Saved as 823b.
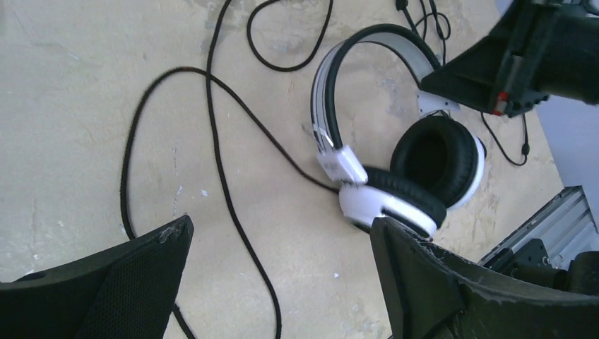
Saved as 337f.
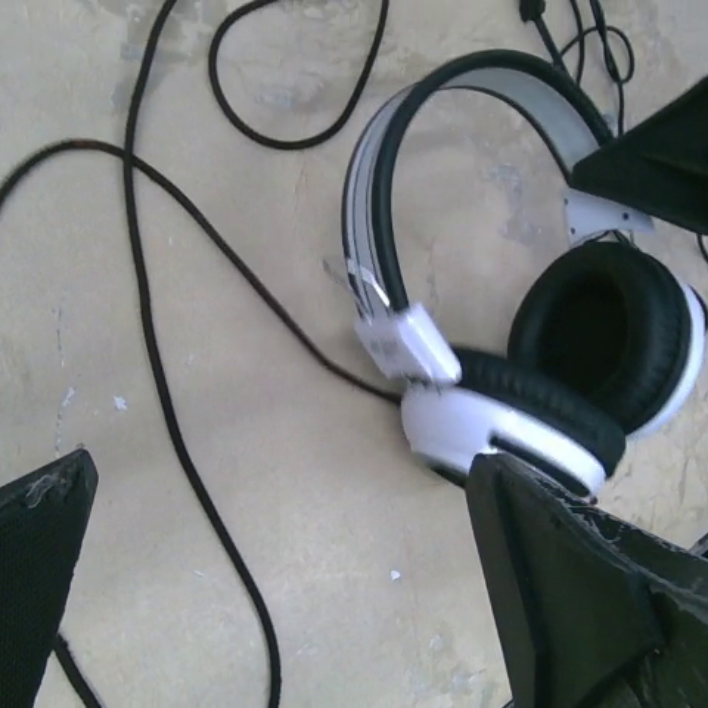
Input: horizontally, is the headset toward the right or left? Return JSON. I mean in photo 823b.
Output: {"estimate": "right"}
